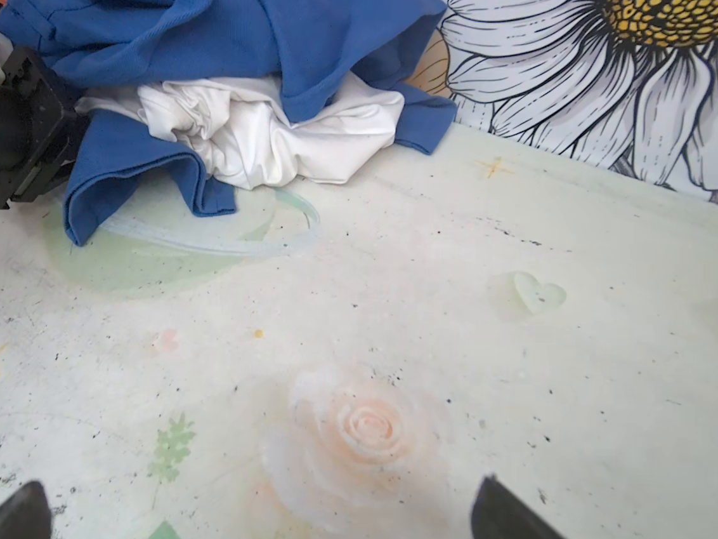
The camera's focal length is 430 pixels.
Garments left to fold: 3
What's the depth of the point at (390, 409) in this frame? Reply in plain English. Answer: By my estimate, the point at (390, 409) is 25.9 centimeters from the camera.
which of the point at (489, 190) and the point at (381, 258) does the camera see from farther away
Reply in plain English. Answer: Depth comparison of the point at (489, 190) and the point at (381, 258): the farther is the point at (489, 190).
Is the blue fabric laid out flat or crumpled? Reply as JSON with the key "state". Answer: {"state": "crumpled"}
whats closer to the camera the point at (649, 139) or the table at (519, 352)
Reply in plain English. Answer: Of the two, the point at (649, 139) and the table at (519, 352), the one nearest the camera is the table at (519, 352).
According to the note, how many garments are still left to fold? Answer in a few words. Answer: 3 garments
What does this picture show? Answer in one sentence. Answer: Blue and white fabric lies bunched up at the back of a pale, speckled surface with faded flower designs, next to a large black-and-white flower print with a yellow center.
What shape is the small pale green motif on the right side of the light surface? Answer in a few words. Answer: A heart
